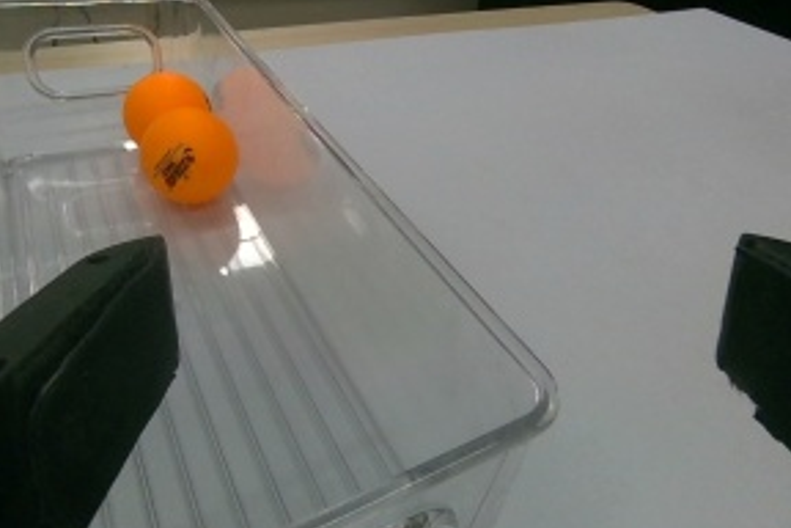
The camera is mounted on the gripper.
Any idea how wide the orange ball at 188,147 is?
about 4.0 centimeters
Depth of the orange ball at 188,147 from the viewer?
about 24.0 centimeters
